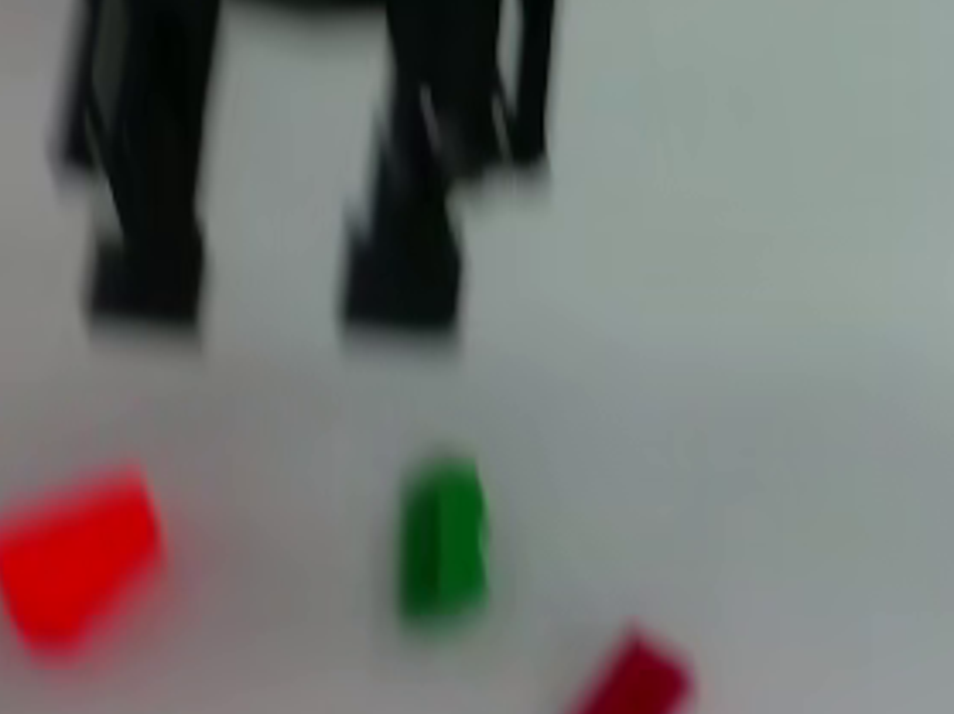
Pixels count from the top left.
- the red block near <66, 558>, width
Answer in millimetres. Tell me briefly.
- Around 32 mm across.
- Give me the depth of the red block near <66, 558>. Answer in millimetres. Tell me briefly.
- Close to 397 mm.
- How far does the green block near <446, 507> lie from the point of view of this shot in millimetres? Tell me briefly.
- Roughly 401 mm from the viewpoint.
